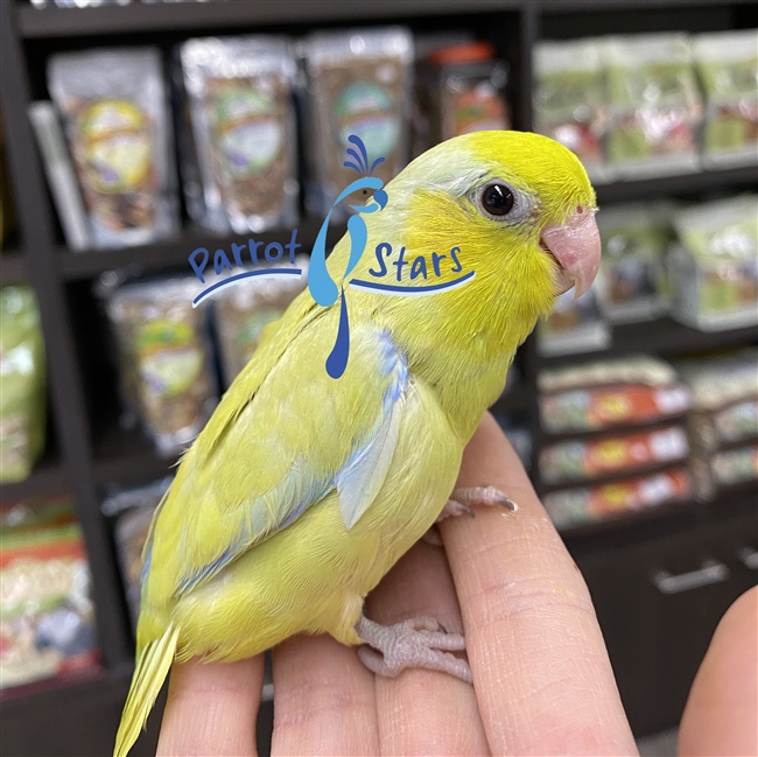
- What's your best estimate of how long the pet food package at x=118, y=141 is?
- 228 mm.
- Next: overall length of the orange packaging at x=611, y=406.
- 222 mm.
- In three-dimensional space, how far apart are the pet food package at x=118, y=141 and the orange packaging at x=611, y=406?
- 774 mm.
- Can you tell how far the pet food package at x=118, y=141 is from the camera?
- 1028 mm.
